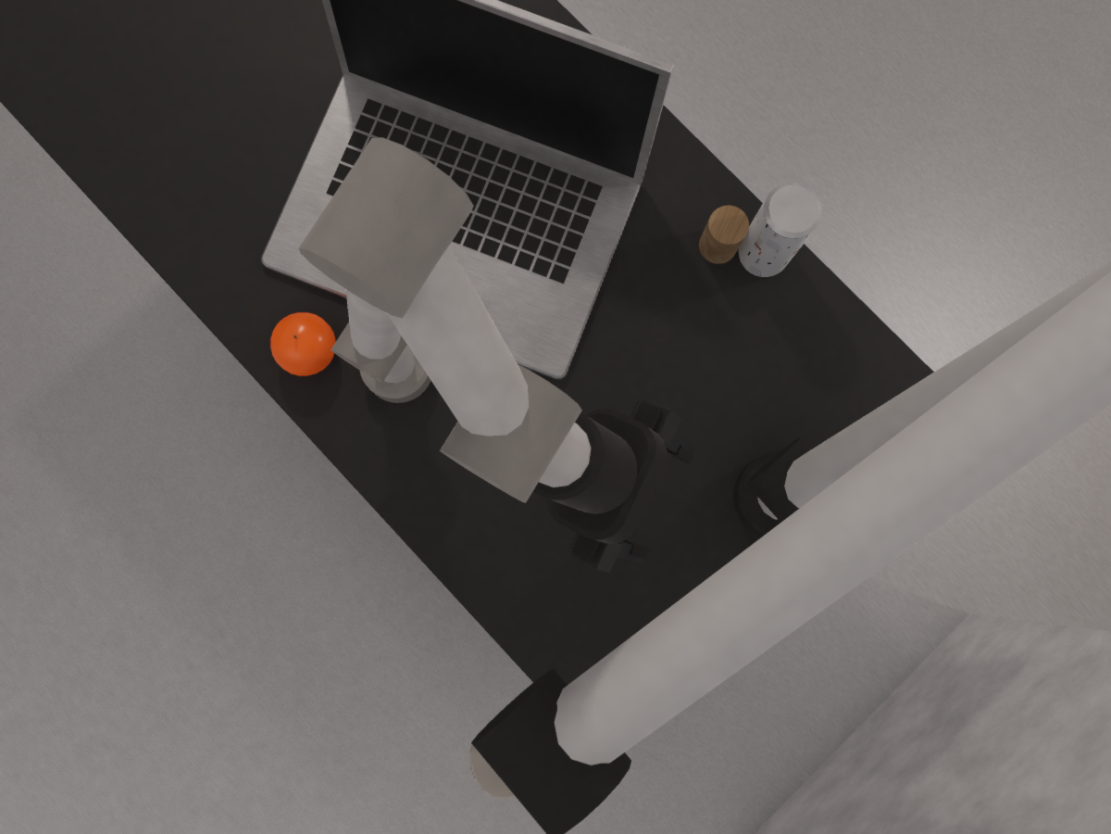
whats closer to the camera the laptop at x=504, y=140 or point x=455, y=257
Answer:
point x=455, y=257
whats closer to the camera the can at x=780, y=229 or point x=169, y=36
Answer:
the can at x=780, y=229
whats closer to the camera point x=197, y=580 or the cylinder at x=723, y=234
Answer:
the cylinder at x=723, y=234
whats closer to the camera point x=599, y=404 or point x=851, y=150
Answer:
point x=599, y=404
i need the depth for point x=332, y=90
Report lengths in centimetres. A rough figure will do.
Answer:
108 centimeters
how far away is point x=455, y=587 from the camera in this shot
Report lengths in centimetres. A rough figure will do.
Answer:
100 centimeters
